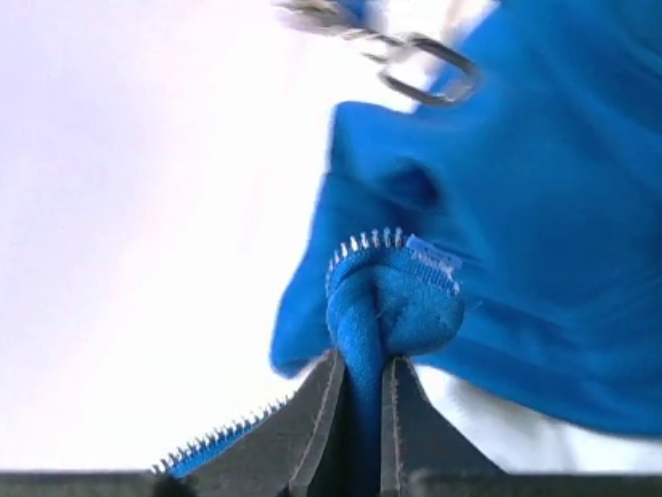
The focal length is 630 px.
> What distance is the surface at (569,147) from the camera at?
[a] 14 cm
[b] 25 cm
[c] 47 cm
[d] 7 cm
b
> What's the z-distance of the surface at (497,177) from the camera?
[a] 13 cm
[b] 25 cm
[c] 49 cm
b
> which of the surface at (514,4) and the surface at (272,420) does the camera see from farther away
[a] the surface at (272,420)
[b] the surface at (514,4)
b
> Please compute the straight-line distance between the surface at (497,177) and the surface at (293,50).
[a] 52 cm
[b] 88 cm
a
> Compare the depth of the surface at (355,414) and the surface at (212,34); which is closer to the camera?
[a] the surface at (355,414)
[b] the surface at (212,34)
a
